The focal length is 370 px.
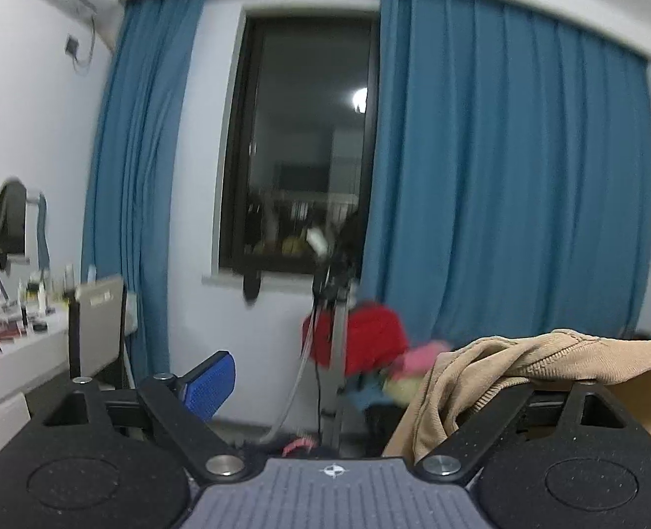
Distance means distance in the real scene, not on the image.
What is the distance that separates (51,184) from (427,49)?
197.9cm

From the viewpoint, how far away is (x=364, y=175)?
5.718ft

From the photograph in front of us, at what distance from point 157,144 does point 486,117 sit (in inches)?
65.27

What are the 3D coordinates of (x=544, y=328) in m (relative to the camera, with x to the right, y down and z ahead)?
(1.090, 0.320, 1.581)

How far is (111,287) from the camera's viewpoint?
1.288 m

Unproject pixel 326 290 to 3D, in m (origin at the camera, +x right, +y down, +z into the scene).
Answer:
(0.003, 0.081, 1.157)

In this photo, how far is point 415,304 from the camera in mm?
1575

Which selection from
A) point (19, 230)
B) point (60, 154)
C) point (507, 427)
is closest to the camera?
point (507, 427)

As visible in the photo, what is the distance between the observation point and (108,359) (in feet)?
4.354

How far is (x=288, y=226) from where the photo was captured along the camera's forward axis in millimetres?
1892

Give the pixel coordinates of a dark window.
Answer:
[302,146]

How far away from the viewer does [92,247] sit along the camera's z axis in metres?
1.810

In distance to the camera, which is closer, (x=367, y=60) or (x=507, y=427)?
(x=507, y=427)

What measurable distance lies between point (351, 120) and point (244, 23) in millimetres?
842

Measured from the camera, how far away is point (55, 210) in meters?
1.546

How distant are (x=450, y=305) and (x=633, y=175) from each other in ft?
4.246

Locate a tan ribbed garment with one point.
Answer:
[579,360]

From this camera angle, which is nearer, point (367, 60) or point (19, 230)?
point (19, 230)

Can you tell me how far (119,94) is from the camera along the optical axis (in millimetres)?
1711
